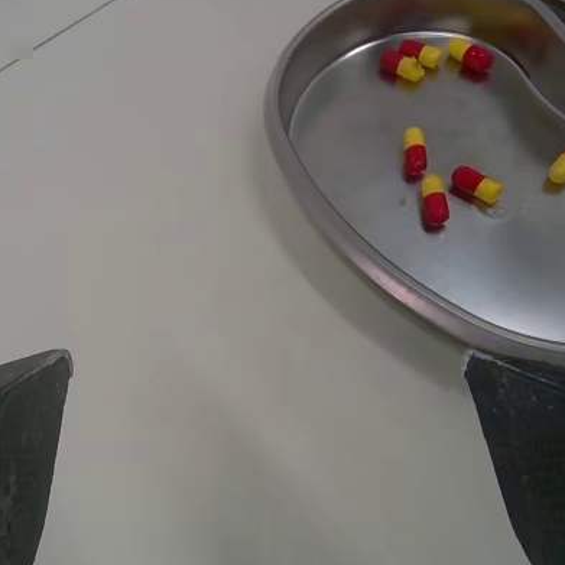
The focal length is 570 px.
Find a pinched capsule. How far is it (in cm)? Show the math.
Position in the image: (396, 64)
Endpoints: (382, 58), (424, 73)
Span in pixels = √((424 − 382)² + (73 − 58)²) = 45 px
Actual span ≈ 1.9 cm
Distance = focal length × actual span / span in pixels = 570 × 1.9 / 45 = 24.1 cm
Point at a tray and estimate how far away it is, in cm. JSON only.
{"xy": [559, 276], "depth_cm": 18.1}
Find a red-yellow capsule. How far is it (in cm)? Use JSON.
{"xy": [435, 208], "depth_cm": 19.7}
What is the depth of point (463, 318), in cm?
15.7
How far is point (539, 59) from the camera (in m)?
0.211
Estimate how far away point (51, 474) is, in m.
0.092
